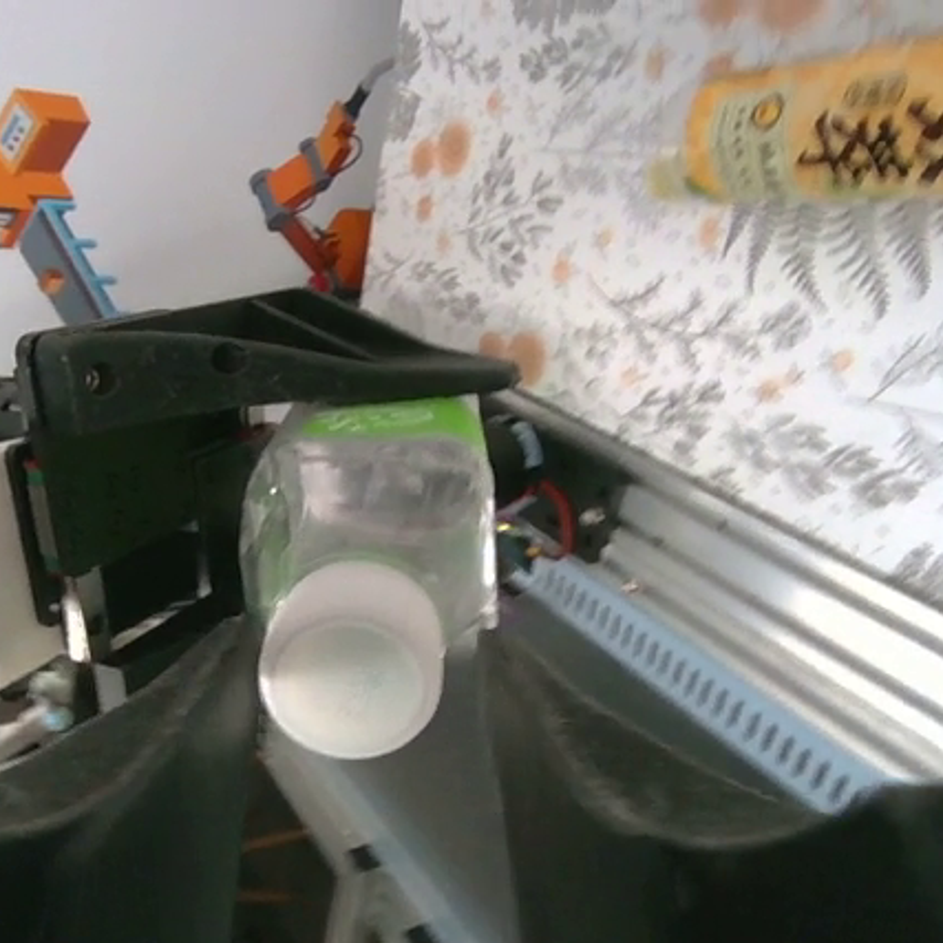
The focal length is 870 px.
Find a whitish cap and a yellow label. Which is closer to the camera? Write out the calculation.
Whitish cap: at (352, 674), depth ≈ 14.7 cm
Yellow label: at (860, 133), depth ≈ 34.7 cm
Compare the depths: 14.7 < 34.7
Closer: whitish cap
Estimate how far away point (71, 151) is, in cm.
67.6
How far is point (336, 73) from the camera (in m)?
0.764
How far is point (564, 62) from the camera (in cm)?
55.7
